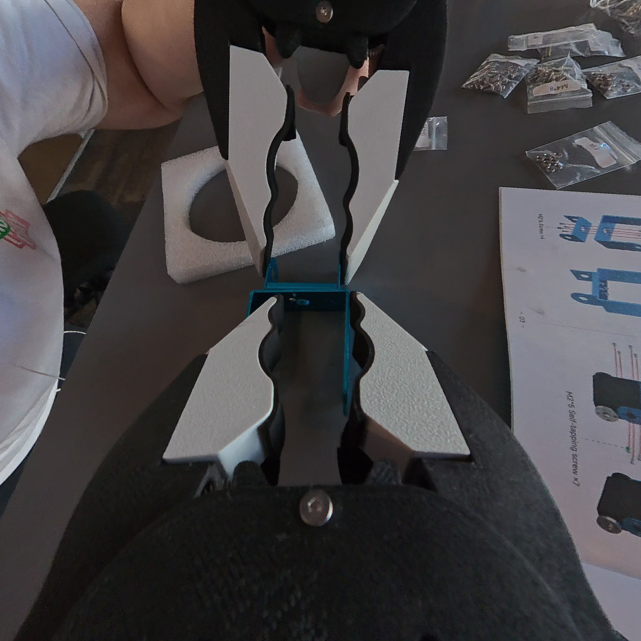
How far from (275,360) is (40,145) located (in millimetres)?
2985

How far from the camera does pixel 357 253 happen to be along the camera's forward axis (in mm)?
154

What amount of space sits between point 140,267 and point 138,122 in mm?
234

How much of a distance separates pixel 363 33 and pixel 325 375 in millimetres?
152

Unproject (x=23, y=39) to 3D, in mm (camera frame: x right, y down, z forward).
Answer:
(-237, -224, 214)

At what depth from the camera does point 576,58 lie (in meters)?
0.23

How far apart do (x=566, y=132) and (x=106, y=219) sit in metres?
1.49

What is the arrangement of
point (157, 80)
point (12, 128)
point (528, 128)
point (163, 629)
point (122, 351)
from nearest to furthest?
point (163, 629), point (122, 351), point (528, 128), point (12, 128), point (157, 80)

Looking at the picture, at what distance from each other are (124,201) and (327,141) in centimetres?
227.8

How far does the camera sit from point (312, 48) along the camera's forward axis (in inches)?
4.76

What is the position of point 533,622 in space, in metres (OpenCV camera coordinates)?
(0.030, 0.043, 0.038)

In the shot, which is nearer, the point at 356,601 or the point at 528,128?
the point at 356,601

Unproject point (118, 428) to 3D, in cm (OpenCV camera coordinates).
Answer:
(-11.7, 6.2, 15.5)

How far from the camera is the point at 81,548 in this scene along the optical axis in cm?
4.8

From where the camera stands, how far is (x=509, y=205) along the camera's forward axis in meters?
0.18

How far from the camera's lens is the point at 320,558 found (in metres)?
0.04

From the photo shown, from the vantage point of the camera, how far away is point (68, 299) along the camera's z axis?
1.10 metres

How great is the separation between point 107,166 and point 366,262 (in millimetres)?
2777

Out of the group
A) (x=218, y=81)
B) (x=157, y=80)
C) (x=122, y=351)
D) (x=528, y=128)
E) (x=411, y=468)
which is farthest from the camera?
(x=157, y=80)

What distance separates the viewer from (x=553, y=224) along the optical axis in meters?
0.17

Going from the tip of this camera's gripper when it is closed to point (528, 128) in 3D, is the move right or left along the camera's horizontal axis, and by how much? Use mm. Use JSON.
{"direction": "right", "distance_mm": 162}

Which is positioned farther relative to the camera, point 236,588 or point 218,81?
point 218,81

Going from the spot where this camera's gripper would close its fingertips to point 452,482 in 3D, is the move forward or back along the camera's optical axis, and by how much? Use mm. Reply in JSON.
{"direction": "back", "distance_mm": 96}

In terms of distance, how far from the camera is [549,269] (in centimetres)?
15.9

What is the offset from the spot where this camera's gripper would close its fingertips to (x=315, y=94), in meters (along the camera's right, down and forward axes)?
(-0.001, -0.104, -0.013)

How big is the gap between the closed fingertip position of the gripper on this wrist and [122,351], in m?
0.13

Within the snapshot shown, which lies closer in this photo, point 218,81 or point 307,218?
point 218,81
